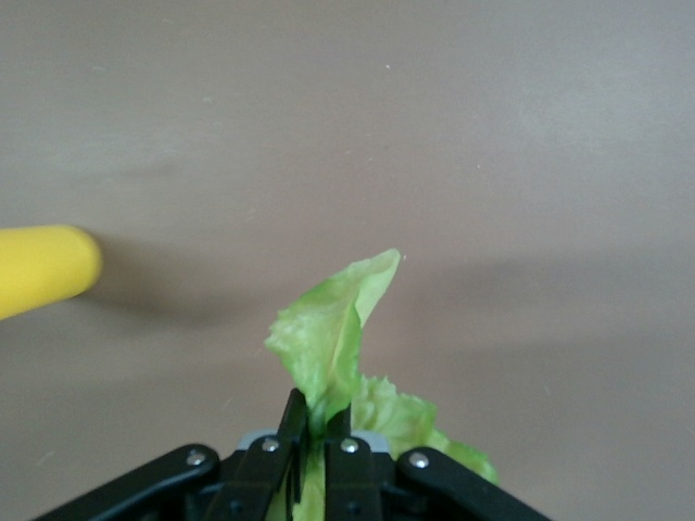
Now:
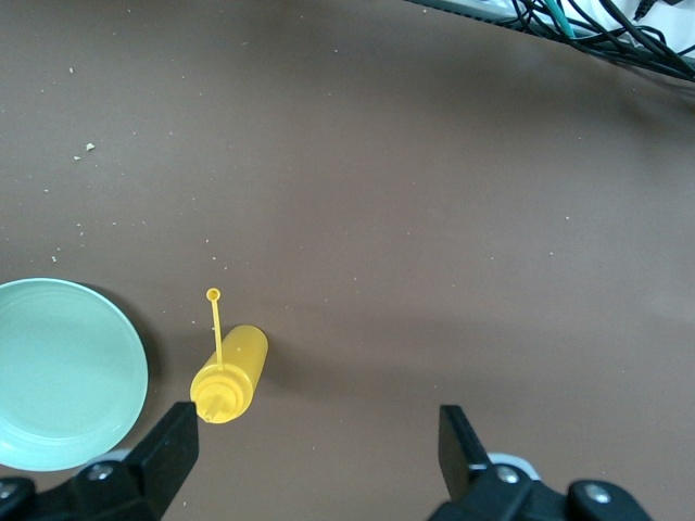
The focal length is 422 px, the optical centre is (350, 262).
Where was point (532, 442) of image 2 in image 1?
[602, 315]
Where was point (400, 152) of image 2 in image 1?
out of view
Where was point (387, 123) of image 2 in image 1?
out of view
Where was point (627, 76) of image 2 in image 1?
out of view
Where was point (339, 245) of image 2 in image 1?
[163, 50]
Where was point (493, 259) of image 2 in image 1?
out of view
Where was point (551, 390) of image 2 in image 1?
[616, 216]
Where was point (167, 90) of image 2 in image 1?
out of view
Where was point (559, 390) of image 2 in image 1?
[633, 212]
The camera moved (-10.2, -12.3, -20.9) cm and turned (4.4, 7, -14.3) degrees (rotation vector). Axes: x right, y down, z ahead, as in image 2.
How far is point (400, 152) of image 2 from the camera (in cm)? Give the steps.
Same point in image 1: out of view, so can't triangulate
Depth by eye ≈ 46.4 cm
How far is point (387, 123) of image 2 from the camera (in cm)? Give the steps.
Same point in image 1: out of view, so can't triangulate
Depth by eye ≈ 46.1 cm
